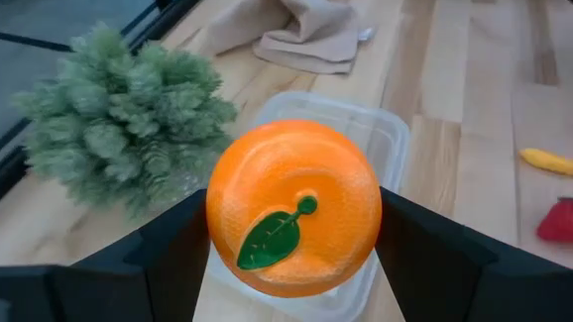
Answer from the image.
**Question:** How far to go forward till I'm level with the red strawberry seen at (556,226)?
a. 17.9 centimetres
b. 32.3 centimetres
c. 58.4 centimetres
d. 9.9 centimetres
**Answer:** d.

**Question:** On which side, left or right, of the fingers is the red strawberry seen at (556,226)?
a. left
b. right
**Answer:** b.

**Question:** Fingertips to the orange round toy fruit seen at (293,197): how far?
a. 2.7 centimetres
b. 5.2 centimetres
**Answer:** a.

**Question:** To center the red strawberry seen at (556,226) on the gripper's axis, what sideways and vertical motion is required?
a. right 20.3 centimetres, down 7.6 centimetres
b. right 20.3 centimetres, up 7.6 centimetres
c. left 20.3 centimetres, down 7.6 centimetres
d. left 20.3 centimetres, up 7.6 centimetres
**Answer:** a.

